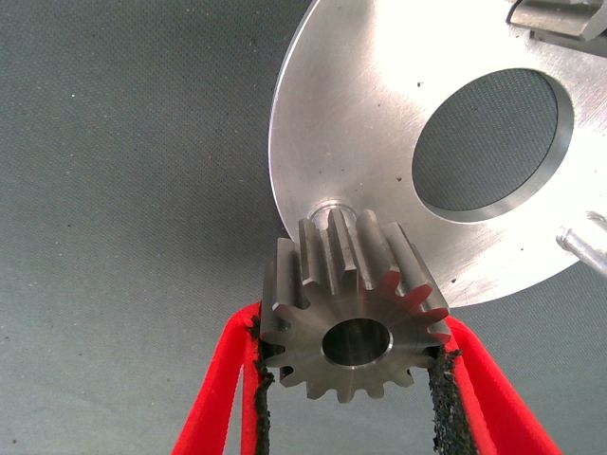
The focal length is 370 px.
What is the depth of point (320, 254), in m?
0.081
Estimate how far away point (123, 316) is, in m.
0.147
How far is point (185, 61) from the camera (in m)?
0.097
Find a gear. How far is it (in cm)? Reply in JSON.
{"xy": [353, 313], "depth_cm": 7.6}
